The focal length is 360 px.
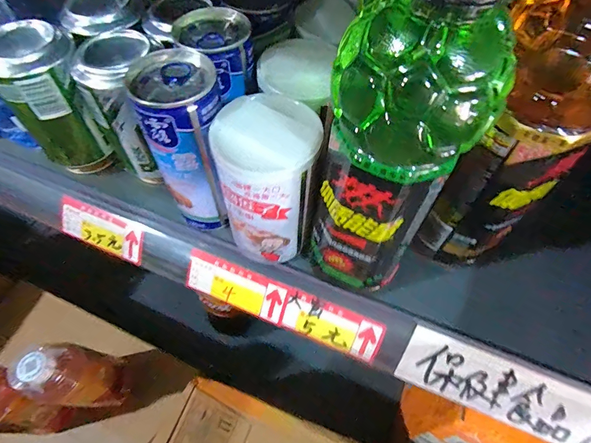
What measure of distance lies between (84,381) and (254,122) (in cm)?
38.9

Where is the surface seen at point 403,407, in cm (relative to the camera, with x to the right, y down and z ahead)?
(18.5, 31.8, 62.1)

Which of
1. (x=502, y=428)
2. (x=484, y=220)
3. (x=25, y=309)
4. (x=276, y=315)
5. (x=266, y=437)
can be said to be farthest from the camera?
(x=25, y=309)

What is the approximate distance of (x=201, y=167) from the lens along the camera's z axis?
0.234 meters

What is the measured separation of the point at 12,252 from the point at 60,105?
1.422 ft

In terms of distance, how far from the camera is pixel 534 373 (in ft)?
0.798

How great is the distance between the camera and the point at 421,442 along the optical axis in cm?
48.7

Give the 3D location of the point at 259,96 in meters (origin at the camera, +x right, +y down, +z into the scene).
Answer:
(-0.023, -0.078, 0.221)

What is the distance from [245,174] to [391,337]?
166 millimetres

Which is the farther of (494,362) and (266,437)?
(266,437)

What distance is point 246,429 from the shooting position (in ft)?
1.461

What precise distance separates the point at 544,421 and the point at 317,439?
0.281m

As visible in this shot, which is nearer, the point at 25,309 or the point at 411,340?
the point at 411,340

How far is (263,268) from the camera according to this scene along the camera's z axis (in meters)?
0.280

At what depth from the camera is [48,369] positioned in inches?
14.74

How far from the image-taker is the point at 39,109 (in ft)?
0.847

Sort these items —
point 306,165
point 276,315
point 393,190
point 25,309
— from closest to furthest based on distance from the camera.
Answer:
point 393,190 < point 306,165 < point 276,315 < point 25,309

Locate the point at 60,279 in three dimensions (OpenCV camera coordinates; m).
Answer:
(-0.412, 0.101, 0.622)

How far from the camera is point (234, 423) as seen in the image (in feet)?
1.463

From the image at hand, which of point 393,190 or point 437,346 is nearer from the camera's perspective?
point 393,190

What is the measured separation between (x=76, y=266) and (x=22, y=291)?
83 mm

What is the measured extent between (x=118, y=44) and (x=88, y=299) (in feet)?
1.819

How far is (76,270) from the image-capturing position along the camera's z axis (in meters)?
0.631
